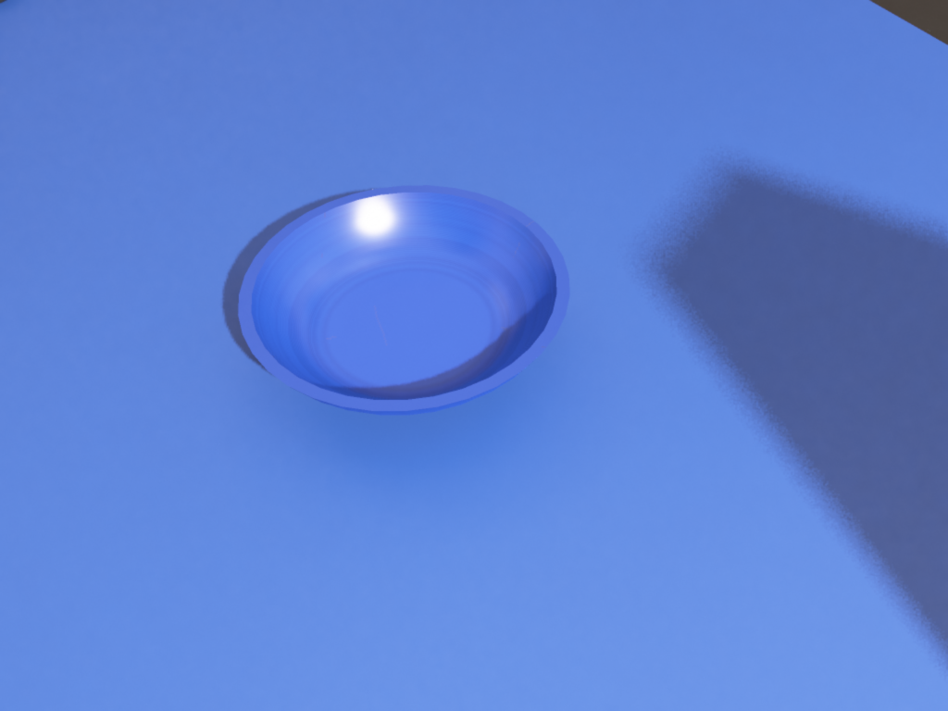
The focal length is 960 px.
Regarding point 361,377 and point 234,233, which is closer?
point 361,377

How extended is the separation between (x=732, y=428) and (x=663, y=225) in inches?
2.83

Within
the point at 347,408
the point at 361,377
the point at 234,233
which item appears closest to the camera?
the point at 347,408

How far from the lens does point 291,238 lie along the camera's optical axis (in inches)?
9.35

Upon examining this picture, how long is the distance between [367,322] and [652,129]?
0.118 meters

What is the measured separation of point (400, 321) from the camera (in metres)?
0.234

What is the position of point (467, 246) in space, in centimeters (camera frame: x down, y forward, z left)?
(-2.8, 24.6, 0.2)

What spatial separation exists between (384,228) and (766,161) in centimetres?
11.6

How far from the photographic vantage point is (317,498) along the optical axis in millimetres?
204

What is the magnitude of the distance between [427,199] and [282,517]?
0.303ft

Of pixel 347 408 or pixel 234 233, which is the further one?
pixel 234 233

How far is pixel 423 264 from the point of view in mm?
248

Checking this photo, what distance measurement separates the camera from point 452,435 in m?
0.214

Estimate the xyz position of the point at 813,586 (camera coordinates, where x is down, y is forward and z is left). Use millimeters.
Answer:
(45, 186, -66)

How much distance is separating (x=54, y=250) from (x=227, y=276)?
2.04 inches

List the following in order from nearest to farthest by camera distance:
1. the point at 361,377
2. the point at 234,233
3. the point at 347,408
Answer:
the point at 347,408, the point at 361,377, the point at 234,233

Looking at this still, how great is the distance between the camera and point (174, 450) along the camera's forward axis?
0.702 ft

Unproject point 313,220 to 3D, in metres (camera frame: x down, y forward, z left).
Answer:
(-0.034, 0.241, 0.041)

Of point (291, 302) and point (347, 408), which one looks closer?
point (347, 408)

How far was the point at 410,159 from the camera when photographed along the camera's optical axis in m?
0.288

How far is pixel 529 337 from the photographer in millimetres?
219

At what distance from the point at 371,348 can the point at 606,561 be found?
76mm

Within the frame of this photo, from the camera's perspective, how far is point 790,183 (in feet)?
0.897
